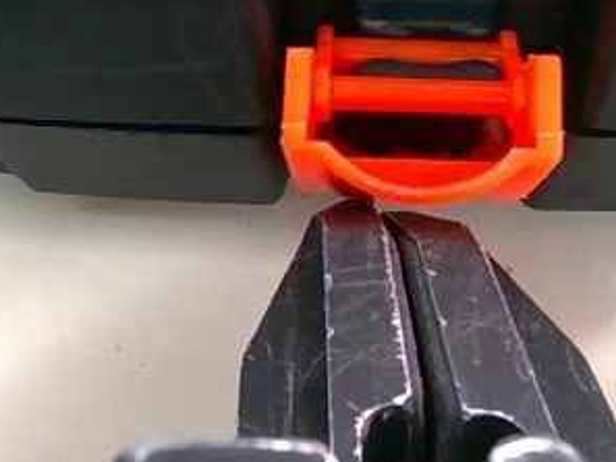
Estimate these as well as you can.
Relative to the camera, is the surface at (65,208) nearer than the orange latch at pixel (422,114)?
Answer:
No
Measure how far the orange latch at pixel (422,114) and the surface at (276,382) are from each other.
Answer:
Approximately 3 cm
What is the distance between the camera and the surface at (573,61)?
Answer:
Approximately 8 cm
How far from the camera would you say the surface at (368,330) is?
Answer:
Approximately 7 cm
